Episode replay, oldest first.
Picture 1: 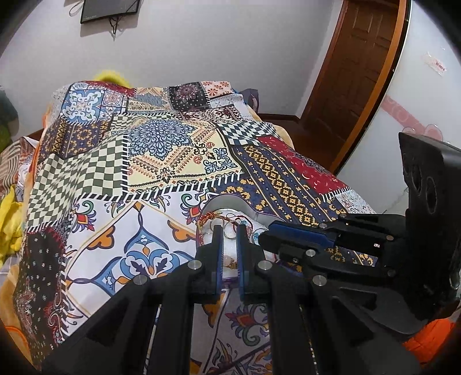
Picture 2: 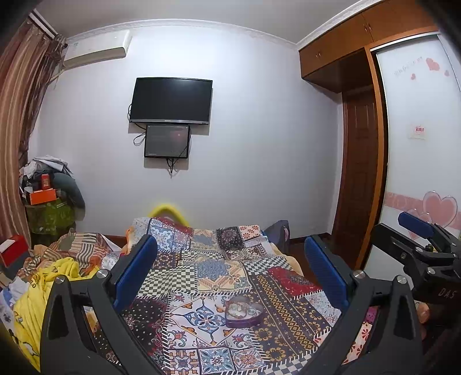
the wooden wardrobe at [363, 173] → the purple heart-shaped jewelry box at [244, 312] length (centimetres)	200.7
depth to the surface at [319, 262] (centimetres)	9.2
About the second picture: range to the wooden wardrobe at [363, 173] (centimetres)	162.7
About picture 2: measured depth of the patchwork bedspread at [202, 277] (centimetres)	52.0
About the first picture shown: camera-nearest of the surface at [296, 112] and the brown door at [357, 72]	brown door at [357, 72]
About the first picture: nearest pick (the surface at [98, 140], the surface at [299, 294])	surface at [299, 294]
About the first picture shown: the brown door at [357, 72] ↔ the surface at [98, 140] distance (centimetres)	203.0
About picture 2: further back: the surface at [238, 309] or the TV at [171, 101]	TV at [171, 101]
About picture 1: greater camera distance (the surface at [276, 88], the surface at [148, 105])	surface at [276, 88]
